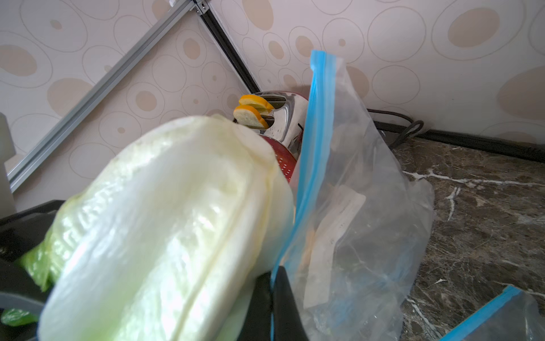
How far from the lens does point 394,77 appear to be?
1.447 feet

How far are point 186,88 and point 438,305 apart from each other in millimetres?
832

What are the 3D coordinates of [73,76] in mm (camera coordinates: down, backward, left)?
(-221, -484, 505)

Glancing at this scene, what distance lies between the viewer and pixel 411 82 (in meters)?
0.425

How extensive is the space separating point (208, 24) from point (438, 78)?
668mm

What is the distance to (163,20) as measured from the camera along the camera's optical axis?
1.818 ft

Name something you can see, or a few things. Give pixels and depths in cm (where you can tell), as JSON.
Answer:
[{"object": "black cable", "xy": [406, 130]}, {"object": "clear zipper bag", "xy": [354, 206]}, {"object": "red toaster", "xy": [280, 130], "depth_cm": 43.9}, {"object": "cabbage", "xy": [171, 230]}]

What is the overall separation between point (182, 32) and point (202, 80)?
0.142 m

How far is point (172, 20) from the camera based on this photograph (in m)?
0.567

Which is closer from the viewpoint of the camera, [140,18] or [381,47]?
[381,47]

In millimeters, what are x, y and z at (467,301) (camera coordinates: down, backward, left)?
(197, -304, -315)

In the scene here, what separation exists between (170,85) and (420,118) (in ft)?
2.444

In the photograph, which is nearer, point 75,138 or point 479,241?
point 479,241

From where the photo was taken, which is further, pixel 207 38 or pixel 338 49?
pixel 207 38

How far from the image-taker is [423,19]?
32.8cm

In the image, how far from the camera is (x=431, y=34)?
1.112 ft

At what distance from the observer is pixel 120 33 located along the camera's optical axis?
518 mm

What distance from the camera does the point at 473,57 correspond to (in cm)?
32.8
